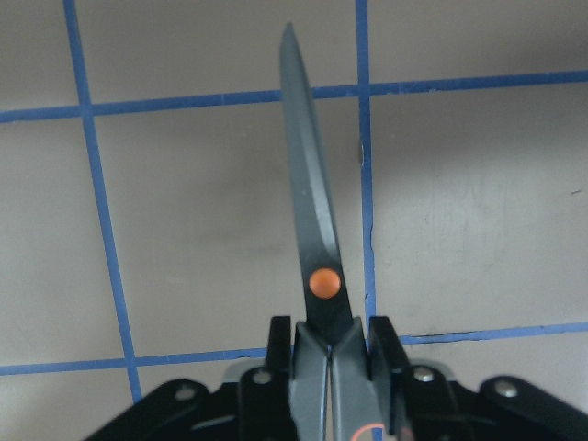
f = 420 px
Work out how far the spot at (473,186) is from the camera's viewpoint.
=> 39.1 centimeters
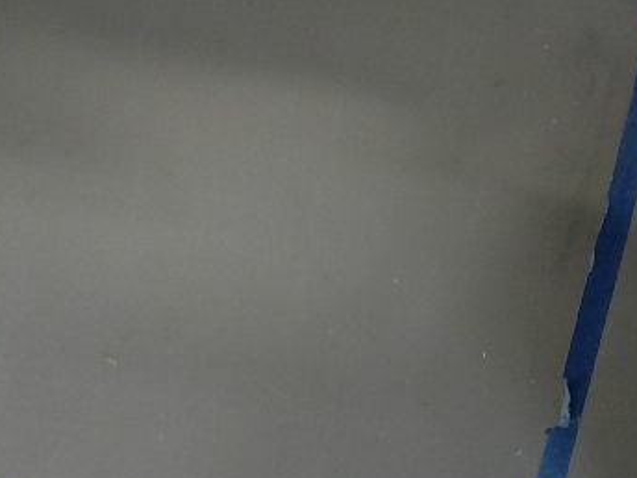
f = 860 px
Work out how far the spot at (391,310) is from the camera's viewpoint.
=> 26.2 centimeters
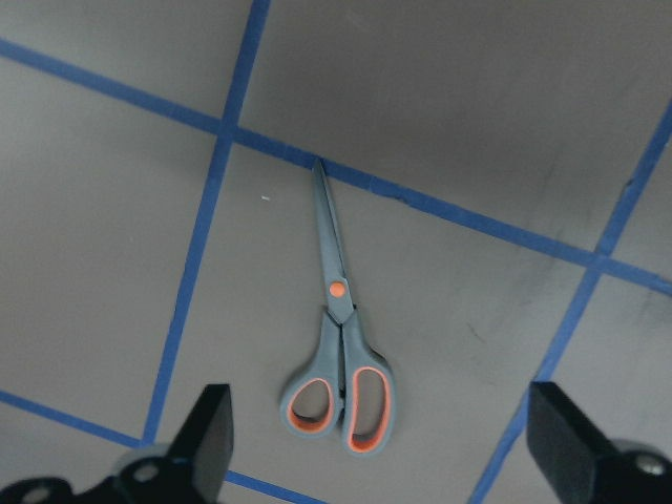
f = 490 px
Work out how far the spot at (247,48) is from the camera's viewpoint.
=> 27.7 centimeters
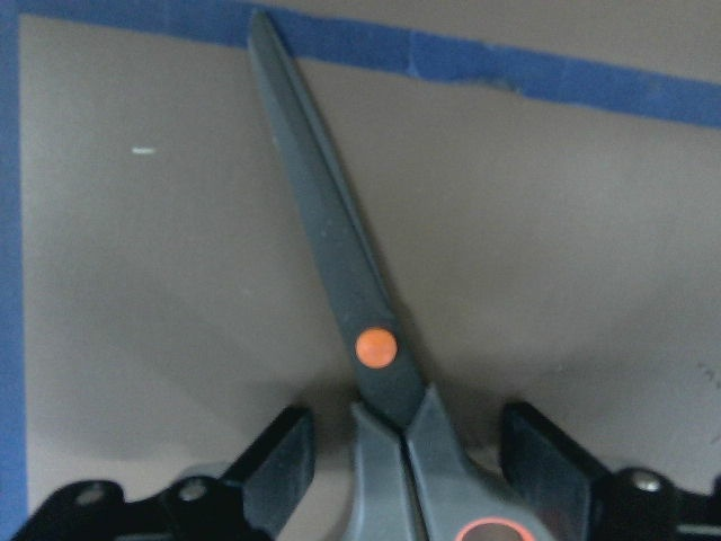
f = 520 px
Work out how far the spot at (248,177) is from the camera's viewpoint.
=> 12.8 centimeters
